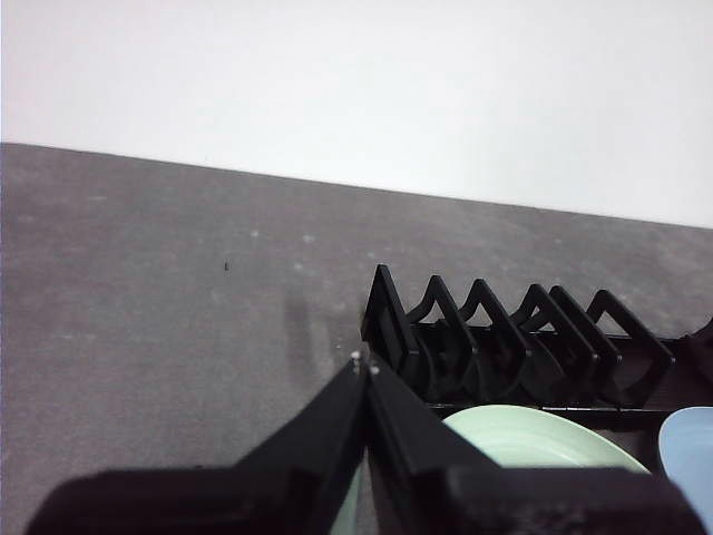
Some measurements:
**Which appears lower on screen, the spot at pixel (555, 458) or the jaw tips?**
The spot at pixel (555, 458) is lower in the frame.

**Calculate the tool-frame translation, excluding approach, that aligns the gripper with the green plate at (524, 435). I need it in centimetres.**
To line the gripper up with the green plate at (524, 435) in its own frame, it should move 12.4 centimetres to the right and 18.9 centimetres down.

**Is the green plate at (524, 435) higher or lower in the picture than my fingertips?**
The green plate at (524, 435) is lower in the picture.

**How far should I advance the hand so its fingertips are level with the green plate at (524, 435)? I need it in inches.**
The green plate at (524, 435) lies ahead of the gripper tips, along the gripper axis, by 8.3 inches.

